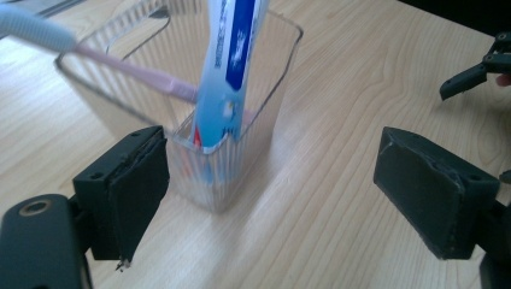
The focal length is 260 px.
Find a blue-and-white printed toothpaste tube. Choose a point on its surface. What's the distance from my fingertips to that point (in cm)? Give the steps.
Where the fingertips would meet: pixel (278, 149), depth ≈ 11.2 cm
Blue-and-white printed toothpaste tube: pixel (236, 15), depth ≈ 14.0 cm
Forward = object depth - fingertip depth = 14.0 - 11.2 = 2.8 cm
Right of the fingertips ≈ -2.0 cm
Down from the fingertips ≈ -7.2 cm
Distance = √(forward² + right² + down²) = √(2.8² + (-2.0)² + (-7.2)²) = 8.0 cm
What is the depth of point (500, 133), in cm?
27.0
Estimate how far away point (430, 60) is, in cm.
32.7
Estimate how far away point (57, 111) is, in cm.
24.8
